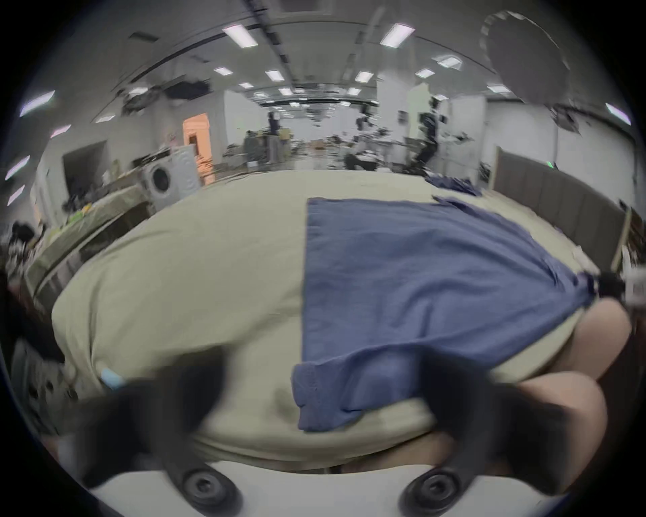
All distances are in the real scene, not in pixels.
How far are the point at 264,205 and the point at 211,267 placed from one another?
0.268 m

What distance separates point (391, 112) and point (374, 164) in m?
2.929

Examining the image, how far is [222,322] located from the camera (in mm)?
158

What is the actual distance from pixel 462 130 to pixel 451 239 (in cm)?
361.3

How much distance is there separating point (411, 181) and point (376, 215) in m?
0.608

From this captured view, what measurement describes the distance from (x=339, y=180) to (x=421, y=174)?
2.261 metres

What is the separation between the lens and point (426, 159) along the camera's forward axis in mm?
2351

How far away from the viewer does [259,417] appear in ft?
0.307

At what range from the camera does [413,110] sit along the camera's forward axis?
3.204 m

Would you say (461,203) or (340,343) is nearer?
(340,343)

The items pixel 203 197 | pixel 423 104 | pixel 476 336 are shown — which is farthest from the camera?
pixel 423 104

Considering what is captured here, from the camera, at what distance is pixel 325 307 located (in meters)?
0.181

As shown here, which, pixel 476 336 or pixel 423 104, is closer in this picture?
pixel 476 336

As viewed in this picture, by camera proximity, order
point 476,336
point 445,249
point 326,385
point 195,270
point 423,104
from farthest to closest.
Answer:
1. point 423,104
2. point 445,249
3. point 195,270
4. point 476,336
5. point 326,385

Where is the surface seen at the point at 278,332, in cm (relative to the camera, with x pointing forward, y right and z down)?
(15.6, -3.8, 6.3)

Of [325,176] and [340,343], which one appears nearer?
[340,343]

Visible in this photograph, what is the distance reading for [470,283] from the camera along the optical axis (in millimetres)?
200

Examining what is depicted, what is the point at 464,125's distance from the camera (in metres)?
2.108

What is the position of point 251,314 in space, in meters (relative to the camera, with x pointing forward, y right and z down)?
(0.170, -0.069, 0.053)

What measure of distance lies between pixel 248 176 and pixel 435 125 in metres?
2.656

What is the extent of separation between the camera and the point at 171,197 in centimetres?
194.1

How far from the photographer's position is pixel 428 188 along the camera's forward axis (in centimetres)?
72.0

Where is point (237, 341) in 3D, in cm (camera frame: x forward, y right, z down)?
(14.4, -7.4, 7.0)
